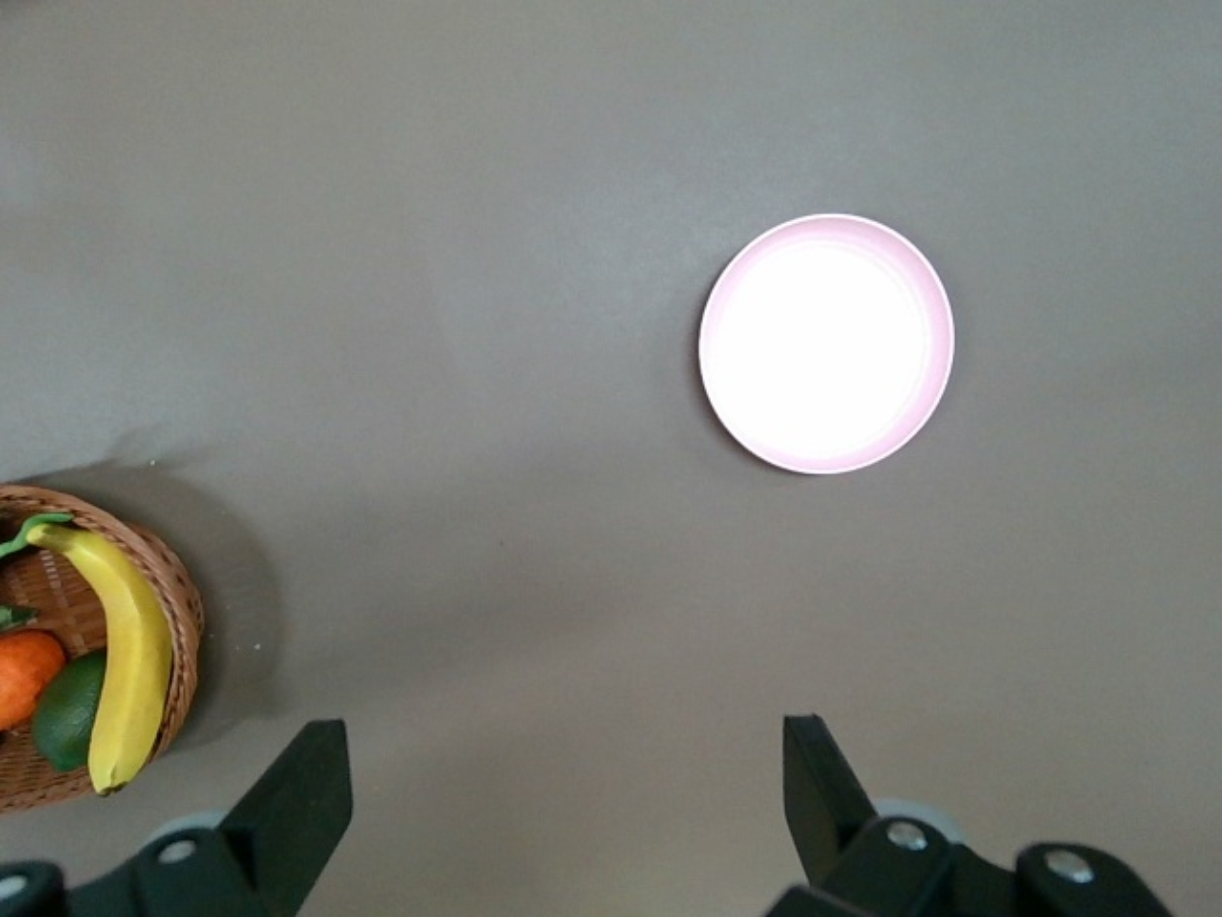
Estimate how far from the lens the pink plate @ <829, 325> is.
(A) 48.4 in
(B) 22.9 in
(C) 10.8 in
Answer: B
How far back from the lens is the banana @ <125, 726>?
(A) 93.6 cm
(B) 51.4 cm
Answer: B
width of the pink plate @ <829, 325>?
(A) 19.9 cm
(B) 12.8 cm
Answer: A
